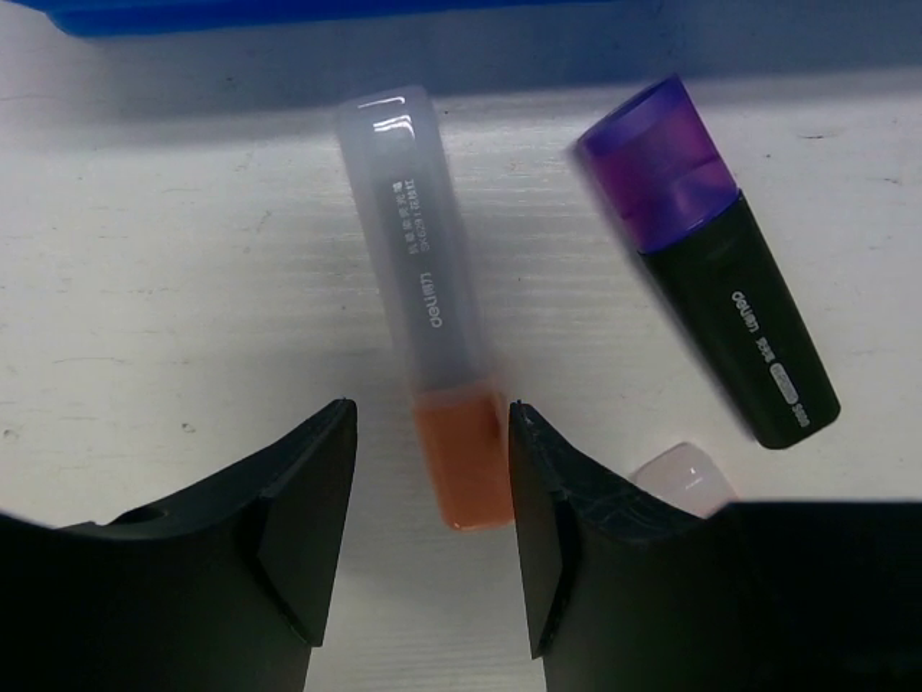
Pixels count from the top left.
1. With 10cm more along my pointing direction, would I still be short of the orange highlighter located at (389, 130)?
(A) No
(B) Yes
A
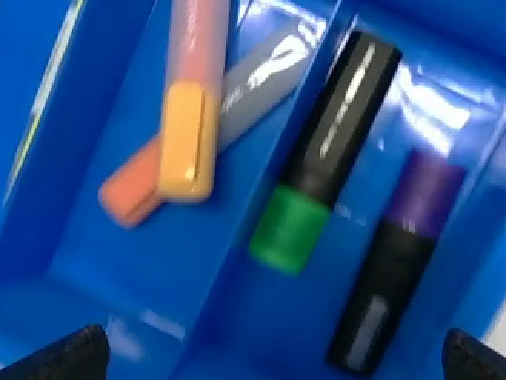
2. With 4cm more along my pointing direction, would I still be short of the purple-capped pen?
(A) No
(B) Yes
B
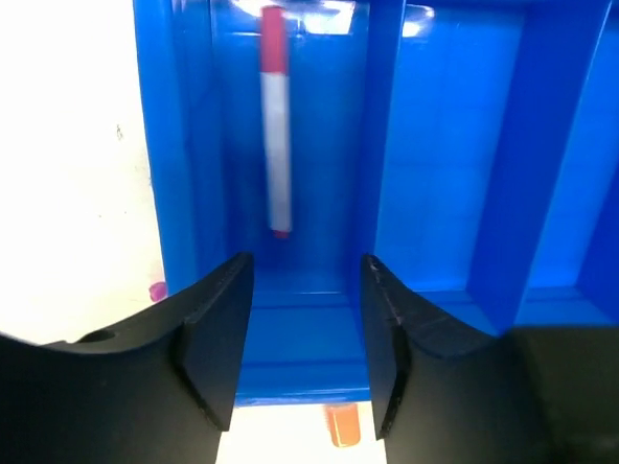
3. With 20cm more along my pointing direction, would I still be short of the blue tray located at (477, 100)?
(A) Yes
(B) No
B
